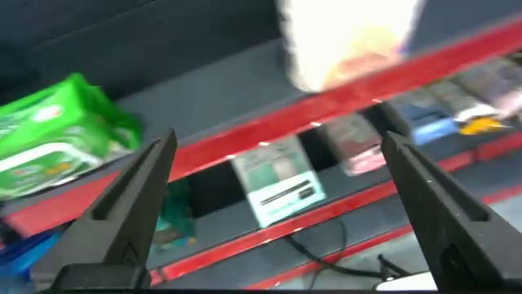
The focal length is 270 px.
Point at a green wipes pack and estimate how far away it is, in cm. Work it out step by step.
Location: (276, 174)
Opposite edges: (246, 194), (309, 164)
Size in the image = √((309 - 246)² + (194 - 164)²) = 70 px
Actual size ≈ 16.9 cm
Distance = focal length · actual size / size in the image = 270 · 16.9 / 70 = 65.2 cm
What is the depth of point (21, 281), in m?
0.68
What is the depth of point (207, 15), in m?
0.52
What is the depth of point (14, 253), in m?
0.58
